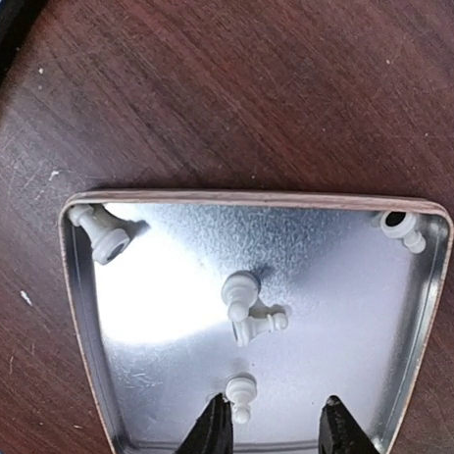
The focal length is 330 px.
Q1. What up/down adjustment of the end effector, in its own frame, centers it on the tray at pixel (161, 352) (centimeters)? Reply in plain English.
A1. Move 2.7 cm down.

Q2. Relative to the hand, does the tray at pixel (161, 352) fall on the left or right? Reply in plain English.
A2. That's left.

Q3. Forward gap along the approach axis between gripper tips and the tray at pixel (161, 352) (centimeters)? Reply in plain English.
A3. About 5.1 cm, forward only.

